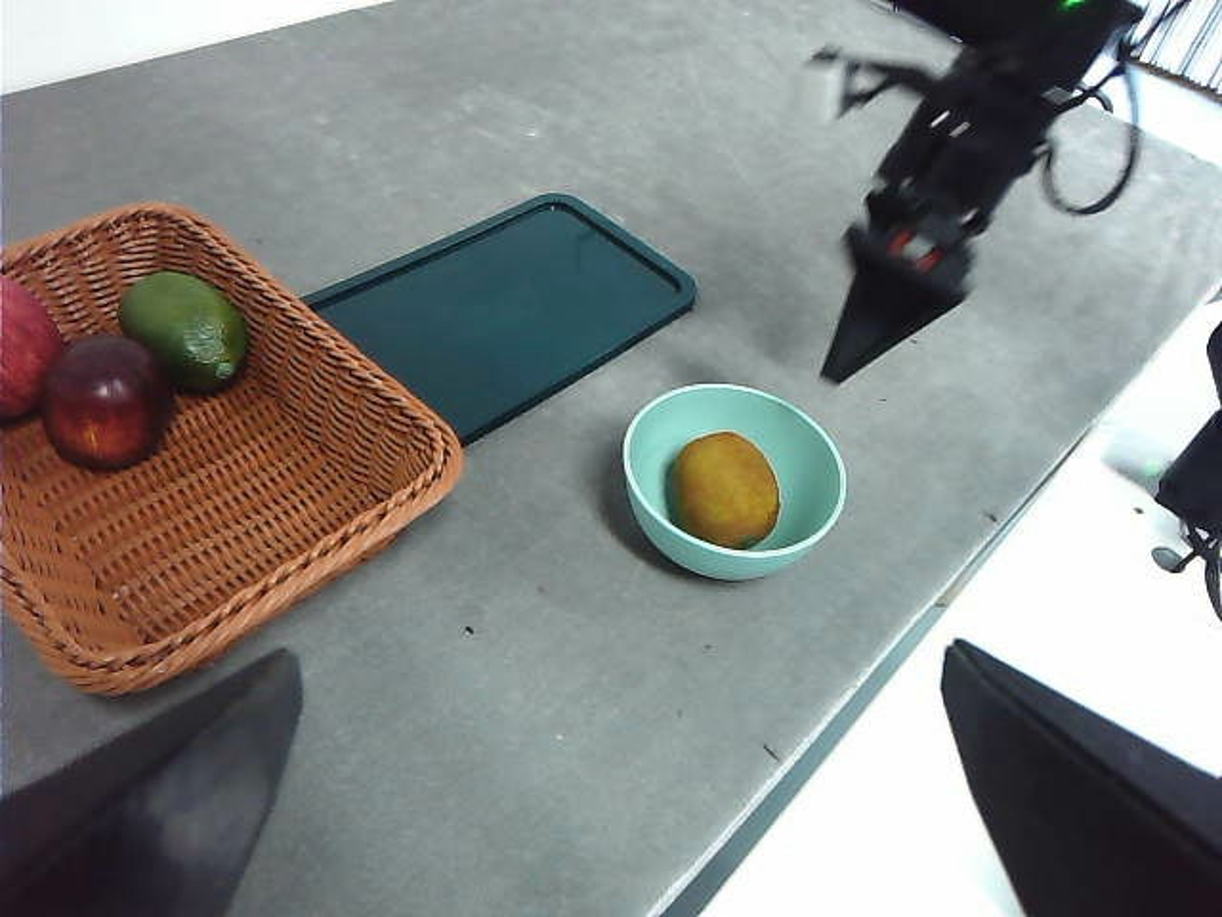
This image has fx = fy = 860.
Operator: What's the orange-brown fruit's width? Round it. Answer in a sentence.
Robot: A grasp on the orange-brown fruit requires a jaw opening of about 2 in.
Operator: How far away does the grey desk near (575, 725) sit from the point where this was shot? Round it. Answer in a sentence.
Robot: The grey desk sits 16 in from the camera.
Operator: At what distance from the camera does the orange-brown fruit appear? Round it. Answer in a sentence.
Robot: The distance from the camera to the orange-brown fruit comes out to 18 in.
